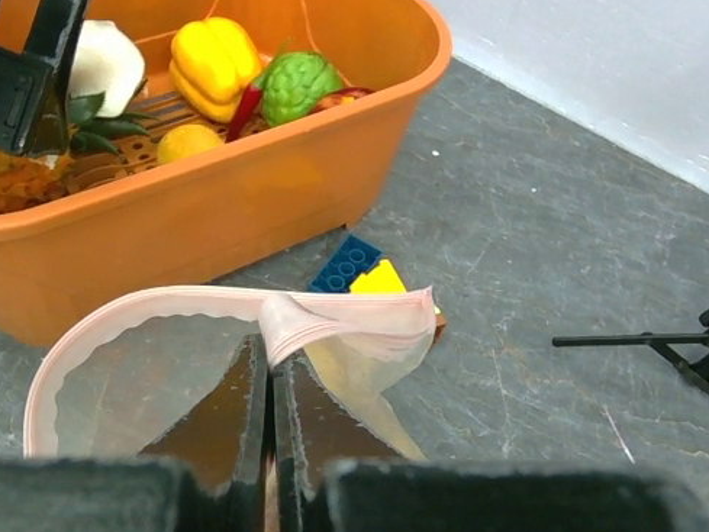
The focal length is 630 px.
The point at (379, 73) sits 53 centimeters from the camera.
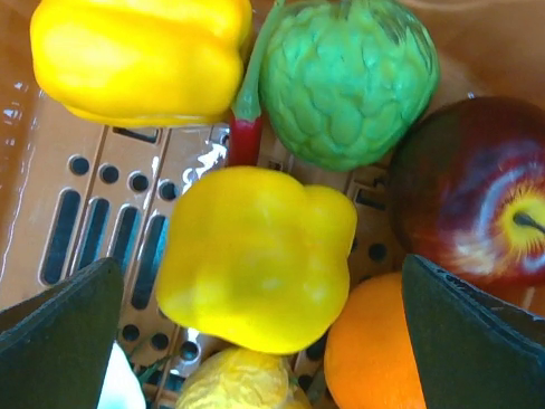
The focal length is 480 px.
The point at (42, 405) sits 9 centimeters from the camera.
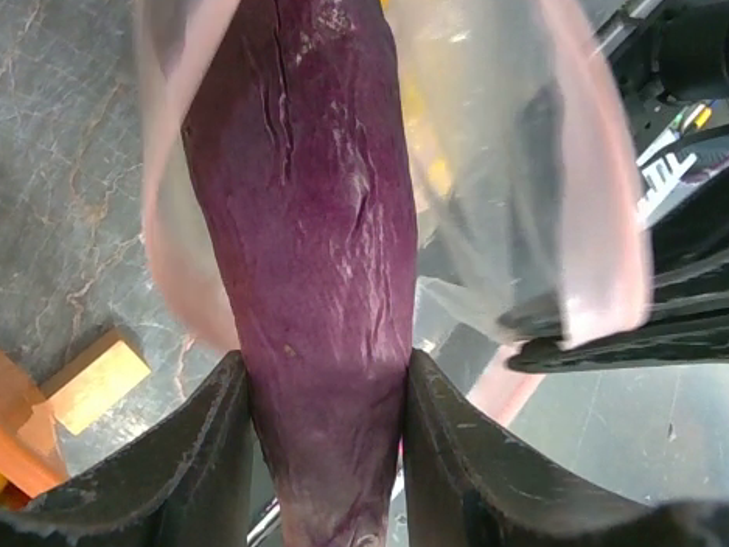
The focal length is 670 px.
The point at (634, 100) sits 47 centimeters from the camera.
